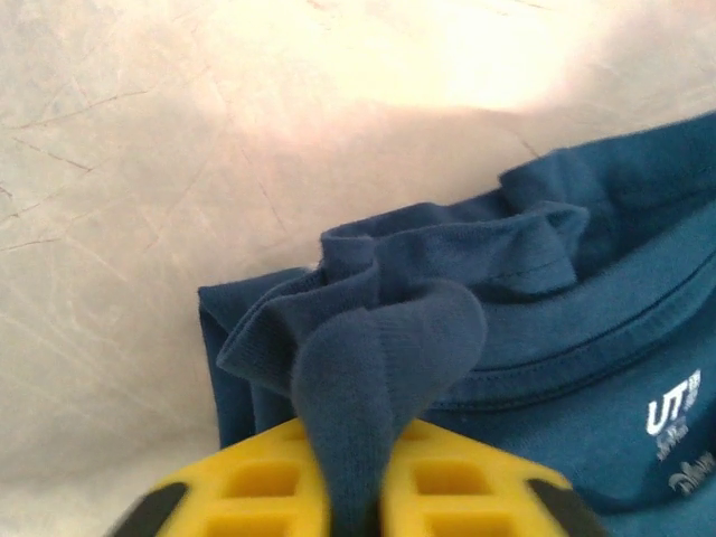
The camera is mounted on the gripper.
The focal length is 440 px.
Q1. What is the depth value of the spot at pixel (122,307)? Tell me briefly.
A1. Somewhere near 10.5 cm.

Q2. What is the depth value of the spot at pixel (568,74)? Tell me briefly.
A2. Somewhere near 17.0 cm.

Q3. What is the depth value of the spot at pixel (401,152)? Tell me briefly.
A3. Somewhere near 13.8 cm.

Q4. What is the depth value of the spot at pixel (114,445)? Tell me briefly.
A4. Somewhere near 10.2 cm.

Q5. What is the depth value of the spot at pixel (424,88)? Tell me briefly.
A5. Somewhere near 14.3 cm.

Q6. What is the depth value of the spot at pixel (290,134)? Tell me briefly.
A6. Somewhere near 12.4 cm.

